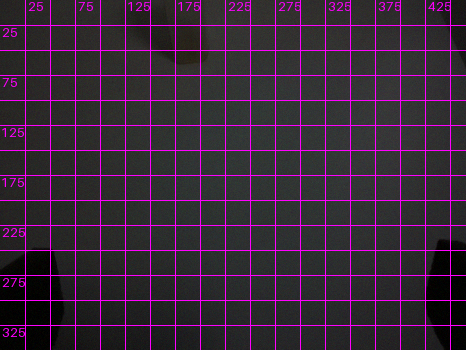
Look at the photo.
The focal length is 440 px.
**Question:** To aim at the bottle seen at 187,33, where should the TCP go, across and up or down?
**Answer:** left 3.7 centimeters and up 3.5 centimeters

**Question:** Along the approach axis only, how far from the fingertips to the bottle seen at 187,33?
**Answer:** ~34.5 centimeters

